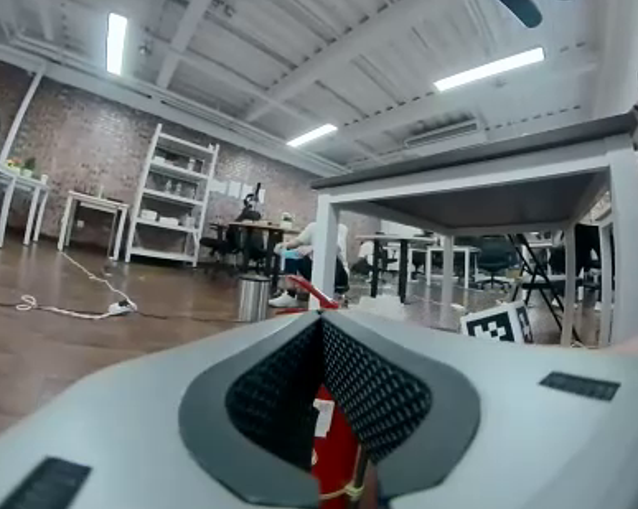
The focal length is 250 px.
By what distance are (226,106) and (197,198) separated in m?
1.84

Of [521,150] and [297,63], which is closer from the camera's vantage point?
[521,150]

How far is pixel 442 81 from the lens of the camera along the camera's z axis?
2089 millimetres

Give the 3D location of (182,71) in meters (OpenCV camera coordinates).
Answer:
(-2.211, -2.726, 2.878)

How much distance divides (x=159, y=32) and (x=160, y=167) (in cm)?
188.8

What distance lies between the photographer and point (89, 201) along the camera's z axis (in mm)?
2562

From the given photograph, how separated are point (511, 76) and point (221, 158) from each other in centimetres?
499.3

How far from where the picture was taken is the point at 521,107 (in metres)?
3.00

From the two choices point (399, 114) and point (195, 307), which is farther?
point (399, 114)

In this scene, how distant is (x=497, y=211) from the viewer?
86.8cm

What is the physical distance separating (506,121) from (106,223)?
7024mm

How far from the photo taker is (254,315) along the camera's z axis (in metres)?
1.77

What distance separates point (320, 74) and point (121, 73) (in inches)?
107.34

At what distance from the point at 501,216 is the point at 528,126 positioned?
14.624 ft

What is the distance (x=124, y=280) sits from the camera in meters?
2.02

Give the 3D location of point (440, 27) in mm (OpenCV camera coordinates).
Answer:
(1399, -2405, 1807)

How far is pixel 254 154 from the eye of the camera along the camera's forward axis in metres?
4.67

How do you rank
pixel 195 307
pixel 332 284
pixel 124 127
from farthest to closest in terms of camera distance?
pixel 124 127 > pixel 195 307 > pixel 332 284

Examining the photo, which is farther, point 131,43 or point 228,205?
point 228,205

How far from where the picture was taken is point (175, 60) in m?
2.23

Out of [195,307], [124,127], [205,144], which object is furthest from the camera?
[205,144]

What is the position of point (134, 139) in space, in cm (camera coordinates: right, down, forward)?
(-299.0, -165.8, 312.2)

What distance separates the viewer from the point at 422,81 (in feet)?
9.29
